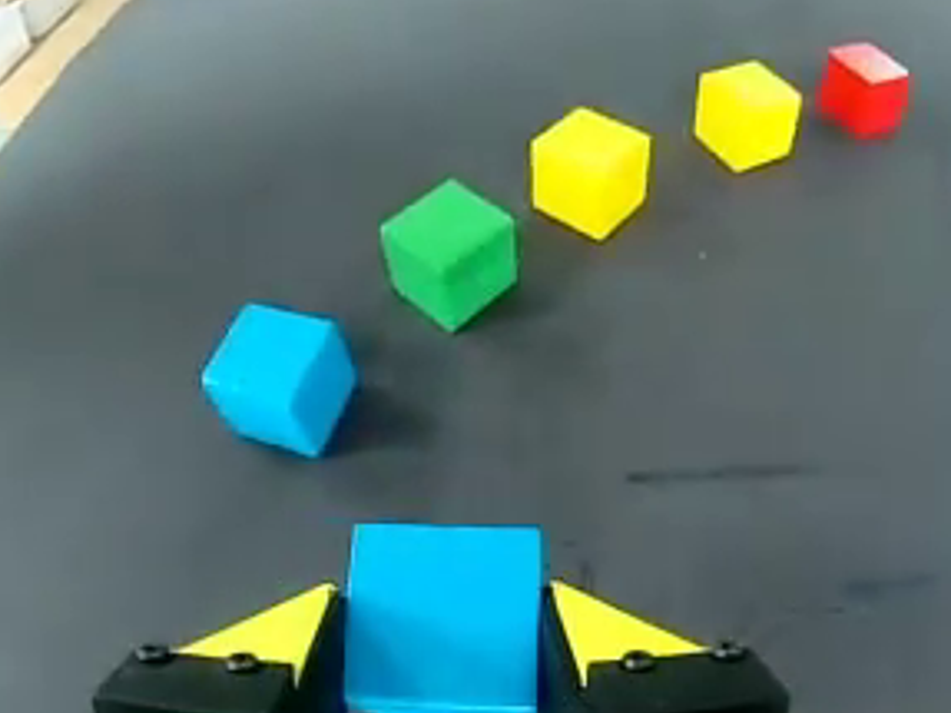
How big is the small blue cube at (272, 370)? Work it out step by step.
True span ≈ 4.0 cm
Opposite edges: (221, 345), (345, 407)
Span in the image = √((345 - 221)² + (407 - 345)²) = 139 px
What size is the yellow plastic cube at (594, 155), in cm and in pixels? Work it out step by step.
True span ≈ 3.9 cm
Opposite edges: (563, 219), (612, 121)
Span in the image = √((612 - 563)² + (219 - 121)²) = 110 px
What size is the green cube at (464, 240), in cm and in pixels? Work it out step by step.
True span ≈ 4.1 cm
Opposite edges: (401, 291), (502, 211)
Span in the image = √((502 - 401)² + (291 - 211)²) = 129 px
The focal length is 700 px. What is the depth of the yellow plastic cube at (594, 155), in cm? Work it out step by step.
Distance from the camera = focal length × true span / span in the image = 700 × 3.9 / 110 = 24.8 cm
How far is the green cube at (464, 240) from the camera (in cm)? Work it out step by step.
Distance from the camera = focal length × true span / span in the image = 700 × 4.1 / 129 = 22.2 cm
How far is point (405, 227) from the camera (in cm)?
21.5
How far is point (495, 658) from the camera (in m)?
0.097
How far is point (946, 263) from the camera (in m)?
0.220
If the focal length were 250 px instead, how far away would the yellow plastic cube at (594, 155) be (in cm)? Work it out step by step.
Distance from the camera = focal length × true span / span in the image = 250 × 3.9 / 110 = 8.9 cm
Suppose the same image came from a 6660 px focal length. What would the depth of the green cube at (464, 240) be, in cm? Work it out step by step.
Distance from the camera = focal length × true span / span in the image = 6660 × 4.1 / 129 = 211.7 cm
